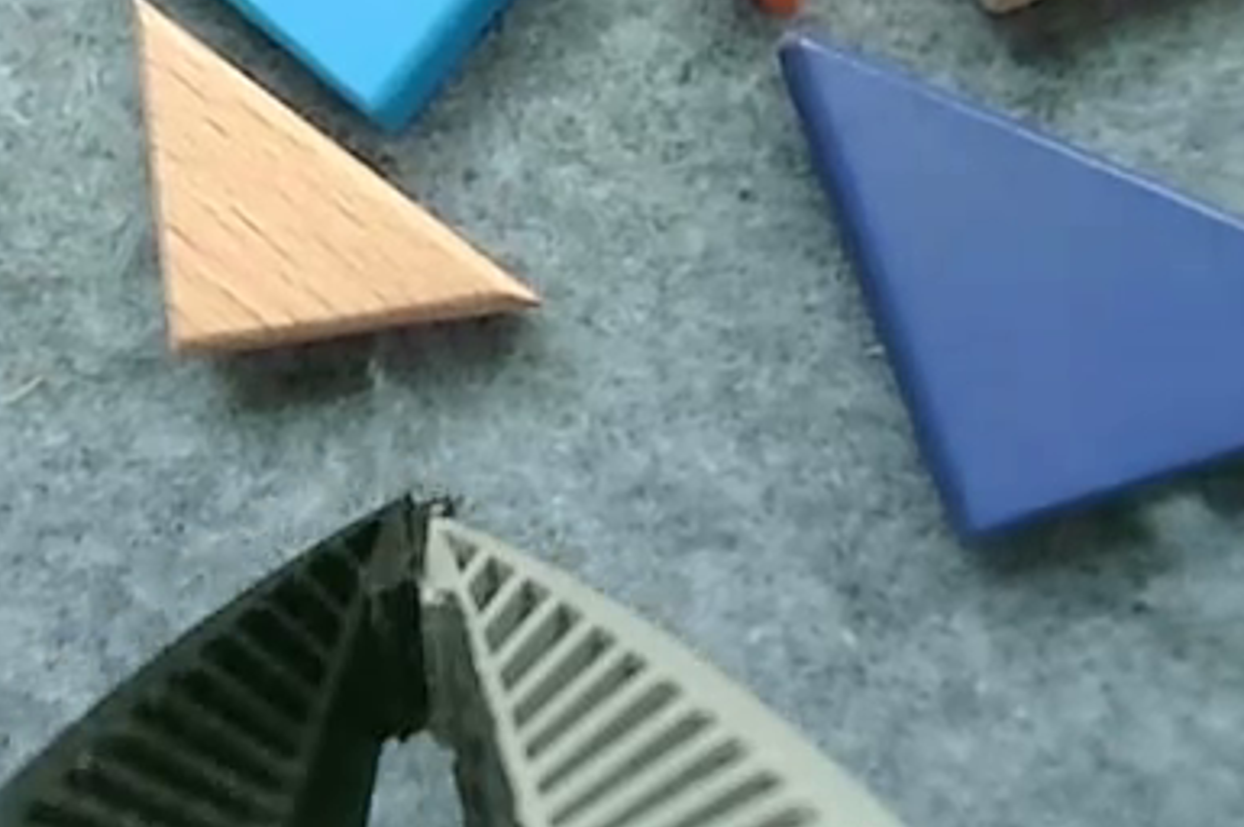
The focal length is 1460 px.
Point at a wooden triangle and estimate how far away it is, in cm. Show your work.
Position in the image: (276, 201)
Endpoints: (189, 347), (340, 145)
Apparent size = sqrt((340 - 189)^2 + (347 - 145)^2) = 252 px
Actual size ≈ 2.3 cm
Distance = focal length * actual size / apparent size = 1460 * 2.3 / 252 = 13.3 cm
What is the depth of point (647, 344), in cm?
13.7
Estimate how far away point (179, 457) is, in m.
0.144
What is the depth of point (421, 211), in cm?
13.3
